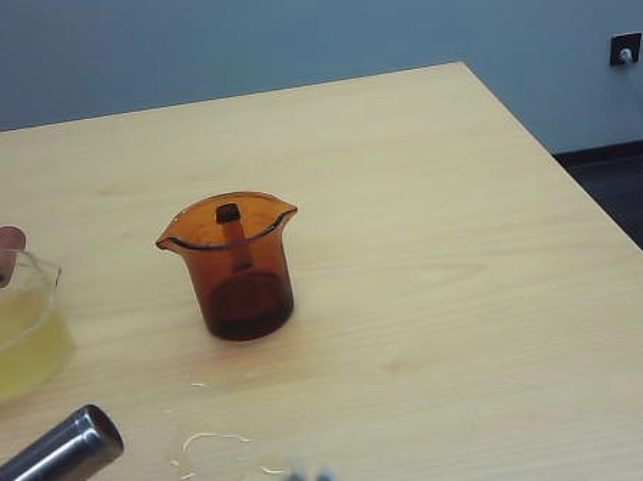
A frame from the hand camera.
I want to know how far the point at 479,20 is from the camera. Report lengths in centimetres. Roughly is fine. 183 centimetres
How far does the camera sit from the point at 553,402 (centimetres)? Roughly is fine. 28 centimetres
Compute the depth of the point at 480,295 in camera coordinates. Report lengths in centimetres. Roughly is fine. 35 centimetres
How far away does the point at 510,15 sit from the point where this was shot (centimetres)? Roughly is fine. 183 centimetres
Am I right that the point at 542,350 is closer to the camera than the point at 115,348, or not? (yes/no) yes
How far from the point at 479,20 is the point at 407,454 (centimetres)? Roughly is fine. 176 centimetres
